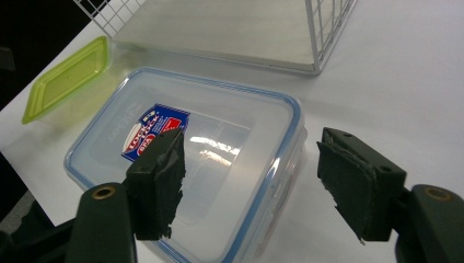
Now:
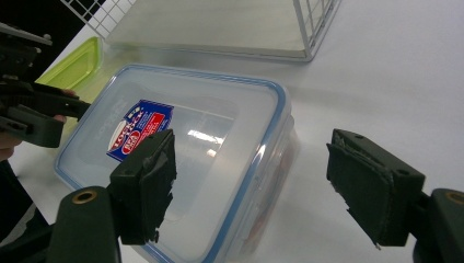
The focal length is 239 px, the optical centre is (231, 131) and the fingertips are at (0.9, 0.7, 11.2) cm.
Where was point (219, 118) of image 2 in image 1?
[236, 127]
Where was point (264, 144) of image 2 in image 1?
[280, 154]
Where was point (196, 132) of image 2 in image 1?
[213, 139]
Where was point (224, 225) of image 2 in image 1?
[242, 229]
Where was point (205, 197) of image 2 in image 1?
[222, 203]
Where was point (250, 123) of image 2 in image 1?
[266, 134]
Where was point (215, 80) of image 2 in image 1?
[231, 90]
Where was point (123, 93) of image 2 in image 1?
[136, 96]
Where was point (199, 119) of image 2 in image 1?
[216, 127]
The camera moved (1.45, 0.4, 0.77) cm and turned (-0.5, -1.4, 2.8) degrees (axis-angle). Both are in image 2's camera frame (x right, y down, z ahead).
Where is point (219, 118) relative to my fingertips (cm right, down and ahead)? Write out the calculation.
Match in image 1: (236, 127)
Lens distortion: small
Without the rotation = (236, 127) rotated by (0.5, 1.4, -2.8) degrees = (242, 125)
Shift in x = 242 - 219 = 23 px
Pixels from centre = 242 - 231 = 11 px
Depth = (focal length * move right - pixels from centre * move ahead) / shift = (239 * 1.45 - 11 * 0.77) / 23 = (346.55 - 8.47) / 23 = 338.08 / 23 = 14.7 cm
Right of the camera = (x - centre x) * depth / focal length = (219 - 231) * 14.7 / 239 = -0.7 cm
Down from the camera = (y - centre y) * depth / focal length = (118 - 131) * 14.7 / 239 = -0.8 cm
From the fingertips = (right, down, depth) - fingertips = (-0.7, -0.8, 14.7) - (0.9, 0.7, 11.2) = (-1.6, -1.5, 3.5) cm
Would the fingertips close on that exact spot? no
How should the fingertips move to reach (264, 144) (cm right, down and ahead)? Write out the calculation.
Match in image 1: (280, 154)
Lens distortion: small
Without the rotation = (280, 154) rotated by (0.5, 1.4, -2.8) degrees = (287, 149)
Shift in x = 287 - 264 = 23 px
Pixels from centre = 287 - 231 = 56 px
Depth = (focal length * move right - pixels from centre * move ahead) / shift = (239 * 1.45 - 56 * 0.77) / 23 = (346.55 - 43.12) / 23 = 303.43 / 23 = 13.2 cm
Right of the camera = (x - centre x) * depth / focal length = (264 - 231) * 13.2 / 239 = 1.8 cm
Down from the camera = (y - centre y) * depth / focal length = (144 - 131) * 13.2 / 239 = 0.7 cm
From the fingertips = (right, down, depth) - fingertips = (1.8, 0.7, 13.2) - (0.9, 0.7, 11.2) = (0.9, 0.0, 2.0) cm
Would the fingertips close on that exact spot? no
